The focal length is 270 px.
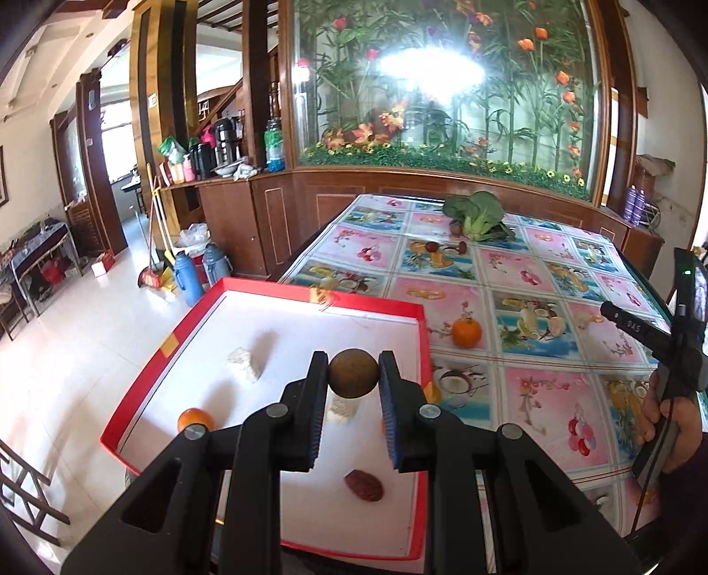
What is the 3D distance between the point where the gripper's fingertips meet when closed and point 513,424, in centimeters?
8.2

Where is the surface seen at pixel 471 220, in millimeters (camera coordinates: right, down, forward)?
(238, -142, 491)

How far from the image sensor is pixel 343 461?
0.18 m

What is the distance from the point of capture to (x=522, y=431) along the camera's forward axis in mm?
62

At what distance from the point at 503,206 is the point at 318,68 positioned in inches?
47.77

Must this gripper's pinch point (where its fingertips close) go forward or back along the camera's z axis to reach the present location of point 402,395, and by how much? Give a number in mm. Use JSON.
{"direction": "back", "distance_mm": 42}

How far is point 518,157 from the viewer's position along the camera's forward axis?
3.635ft

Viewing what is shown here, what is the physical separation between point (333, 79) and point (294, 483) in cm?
156.5

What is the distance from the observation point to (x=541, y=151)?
3.452 feet

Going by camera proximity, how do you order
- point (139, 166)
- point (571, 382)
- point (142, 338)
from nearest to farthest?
1. point (571, 382)
2. point (142, 338)
3. point (139, 166)

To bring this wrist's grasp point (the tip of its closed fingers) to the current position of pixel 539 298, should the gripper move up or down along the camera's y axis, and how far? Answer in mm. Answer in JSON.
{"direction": "up", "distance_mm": 25}

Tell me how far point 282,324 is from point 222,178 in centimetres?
135.4

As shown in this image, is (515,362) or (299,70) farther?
(299,70)

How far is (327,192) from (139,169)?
1.55 metres

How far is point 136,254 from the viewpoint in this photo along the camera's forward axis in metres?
2.29

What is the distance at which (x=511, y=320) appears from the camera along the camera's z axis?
315 millimetres

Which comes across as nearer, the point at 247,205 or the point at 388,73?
the point at 388,73

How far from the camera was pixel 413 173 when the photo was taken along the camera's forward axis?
122.0 centimetres

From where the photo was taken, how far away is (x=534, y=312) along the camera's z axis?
0.32m

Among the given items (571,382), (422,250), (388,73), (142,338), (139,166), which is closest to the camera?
(571,382)

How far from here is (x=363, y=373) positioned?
0.360 ft

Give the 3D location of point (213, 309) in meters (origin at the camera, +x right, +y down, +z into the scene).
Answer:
(-0.174, 0.022, 0.312)

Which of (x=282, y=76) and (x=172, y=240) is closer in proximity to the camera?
(x=282, y=76)

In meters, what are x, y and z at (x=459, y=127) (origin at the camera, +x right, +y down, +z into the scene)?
(0.550, -0.832, 1.119)

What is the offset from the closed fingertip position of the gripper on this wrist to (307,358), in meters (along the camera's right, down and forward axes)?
(-0.043, 0.032, 0.132)

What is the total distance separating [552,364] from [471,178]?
3.860ft

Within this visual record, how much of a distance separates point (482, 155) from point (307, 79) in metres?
1.01
